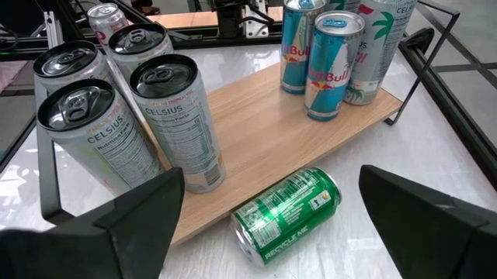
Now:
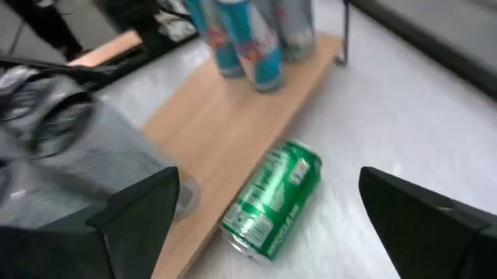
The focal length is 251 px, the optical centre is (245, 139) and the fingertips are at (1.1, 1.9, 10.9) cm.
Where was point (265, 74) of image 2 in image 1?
[322, 104]
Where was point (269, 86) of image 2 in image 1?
[319, 115]
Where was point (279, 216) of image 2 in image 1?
[288, 229]
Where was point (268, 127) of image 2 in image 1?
[305, 149]
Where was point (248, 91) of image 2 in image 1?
[299, 111]
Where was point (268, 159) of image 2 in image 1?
[296, 176]
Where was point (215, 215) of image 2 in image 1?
[231, 203]
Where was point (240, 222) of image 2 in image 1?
[253, 219]
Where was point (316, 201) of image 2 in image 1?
[320, 232]
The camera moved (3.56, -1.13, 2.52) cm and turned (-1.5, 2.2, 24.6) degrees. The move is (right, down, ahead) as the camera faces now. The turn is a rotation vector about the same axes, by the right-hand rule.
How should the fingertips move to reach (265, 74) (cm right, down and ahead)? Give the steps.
Match in image 1: (322, 104)
Lens distortion: small
With the camera's turn undone = (322, 104) rotated by (1.5, -2.2, -24.6) degrees = (290, 71)
Parallax in x = 290 − 265 = 25 px
Pixels from centre = 290 − 245 = 45 px
Depth = (focal length × move right − pixels from centre × move ahead) / parallax = (251 × 3.56 − 45 × 2.52) / 25 = (893.56 − 113.4) / 25 = 780.16 / 25 = 31.2 cm
Right of the camera = (x − centre x) × depth / focal length = (265 − 245) × 31.2 / 251 = 2.5 cm
Down from the camera = (y − centre y) × depth / focal length = (74 − 139) × 31.2 / 251 = -8.1 cm
From the fingertips = (right, down, depth) − fingertips = (2.5, -8.1, 31.2) − (1.1, 1.9, 10.9) = (1.4, -10.0, 20.3) cm
Between the fingers? no
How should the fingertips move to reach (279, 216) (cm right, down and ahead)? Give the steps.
Match in image 1: (288, 229)
Lens distortion: small
With the camera's turn undone = (288, 229) rotated by (1.5, -2.2, -24.6) degrees = (310, 198)
Parallax in x = 310 − 279 = 31 px
Pixels from centre = 310 − 245 = 65 px
Depth = (focal length × move right − pixels from centre × move ahead) / parallax = (251 × 3.56 − 65 × 2.52) / 31 = (893.56 − 163.8) / 31 = 729.76 / 31 = 23.5 cm
Right of the camera = (x − centre x) × depth / focal length = (279 − 245) × 23.5 / 251 = 3.2 cm
Down from the camera = (y − centre y) × depth / focal length = (216 − 139) × 23.5 / 251 = 7.2 cm
From the fingertips = (right, down, depth) − fingertips = (3.2, 7.2, 23.5) − (1.1, 1.9, 10.9) = (2.1, 5.3, 12.6) cm
Between the fingers? no
